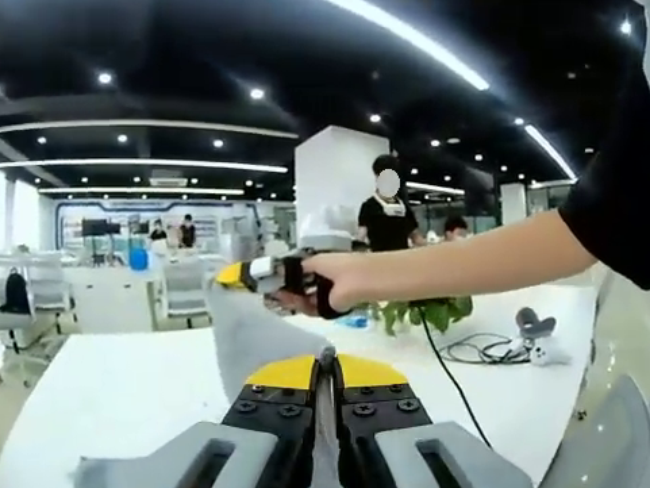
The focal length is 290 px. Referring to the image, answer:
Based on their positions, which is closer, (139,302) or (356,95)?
(139,302)

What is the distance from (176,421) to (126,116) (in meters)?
4.108

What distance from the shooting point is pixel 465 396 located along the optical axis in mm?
533

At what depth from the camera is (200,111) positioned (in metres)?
3.318

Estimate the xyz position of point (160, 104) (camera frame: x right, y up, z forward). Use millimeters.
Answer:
(-2172, 1759, 2951)

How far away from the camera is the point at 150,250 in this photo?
9.936 feet

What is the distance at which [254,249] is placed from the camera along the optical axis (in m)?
3.824

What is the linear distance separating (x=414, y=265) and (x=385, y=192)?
5.573 ft

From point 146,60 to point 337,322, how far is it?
3.066 m

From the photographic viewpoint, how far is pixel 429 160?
491.4 cm

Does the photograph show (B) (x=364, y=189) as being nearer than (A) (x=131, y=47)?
No

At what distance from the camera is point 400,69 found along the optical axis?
2717mm

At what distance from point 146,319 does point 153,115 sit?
8.841ft

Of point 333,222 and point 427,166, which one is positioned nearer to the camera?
point 333,222

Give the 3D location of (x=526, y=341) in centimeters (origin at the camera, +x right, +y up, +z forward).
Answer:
(64.0, -32.6, 71.6)

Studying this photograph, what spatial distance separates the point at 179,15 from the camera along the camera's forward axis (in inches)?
64.64

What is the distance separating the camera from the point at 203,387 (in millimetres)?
624
